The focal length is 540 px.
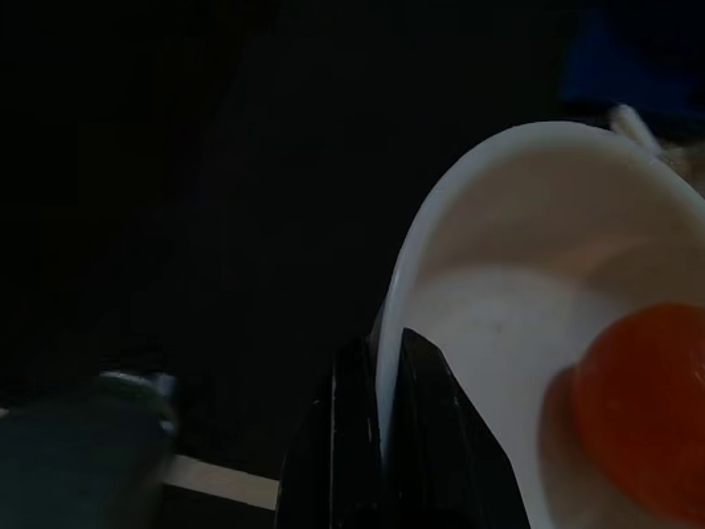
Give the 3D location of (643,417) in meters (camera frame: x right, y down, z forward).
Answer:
(0.066, 0.035, 0.123)

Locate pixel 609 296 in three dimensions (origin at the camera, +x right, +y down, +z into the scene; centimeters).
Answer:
(7.3, 0.9, 15.5)

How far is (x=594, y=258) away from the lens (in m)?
0.154

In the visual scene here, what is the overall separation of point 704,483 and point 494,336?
0.179 ft

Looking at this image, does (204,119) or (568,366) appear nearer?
(568,366)

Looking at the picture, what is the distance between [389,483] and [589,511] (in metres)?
0.090

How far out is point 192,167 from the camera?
0.656m

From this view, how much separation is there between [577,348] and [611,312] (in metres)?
0.014

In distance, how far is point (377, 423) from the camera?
0.245 feet

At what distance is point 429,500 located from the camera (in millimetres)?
66

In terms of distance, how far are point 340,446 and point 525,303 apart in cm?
9.7

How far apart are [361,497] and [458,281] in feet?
0.297

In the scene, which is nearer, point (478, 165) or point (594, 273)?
point (478, 165)

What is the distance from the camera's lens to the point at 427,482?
68mm

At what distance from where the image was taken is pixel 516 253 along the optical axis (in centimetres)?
15.1

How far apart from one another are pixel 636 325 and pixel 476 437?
7.7 cm

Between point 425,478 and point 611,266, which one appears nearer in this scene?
point 425,478

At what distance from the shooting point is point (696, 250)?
14.4cm

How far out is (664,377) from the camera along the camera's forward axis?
0.393 ft

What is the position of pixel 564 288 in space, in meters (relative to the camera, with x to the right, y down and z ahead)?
(0.061, 0.007, 0.156)

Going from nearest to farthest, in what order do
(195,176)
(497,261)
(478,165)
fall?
1. (478,165)
2. (497,261)
3. (195,176)

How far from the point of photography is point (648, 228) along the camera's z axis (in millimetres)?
148

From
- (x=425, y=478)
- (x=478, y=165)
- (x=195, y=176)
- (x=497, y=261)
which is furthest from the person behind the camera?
(x=195, y=176)
